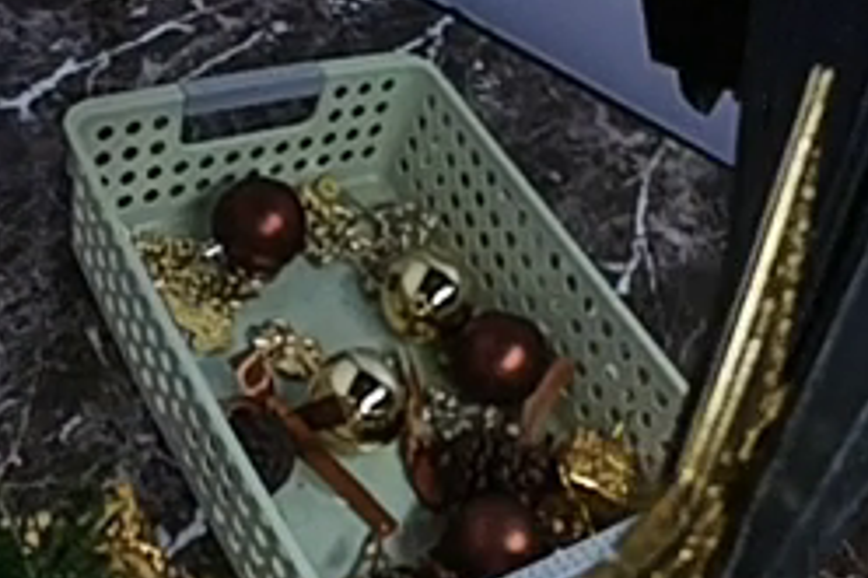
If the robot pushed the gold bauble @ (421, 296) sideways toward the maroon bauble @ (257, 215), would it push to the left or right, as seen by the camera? left
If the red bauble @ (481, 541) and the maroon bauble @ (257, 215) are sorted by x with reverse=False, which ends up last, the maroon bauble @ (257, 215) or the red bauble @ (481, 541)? the red bauble
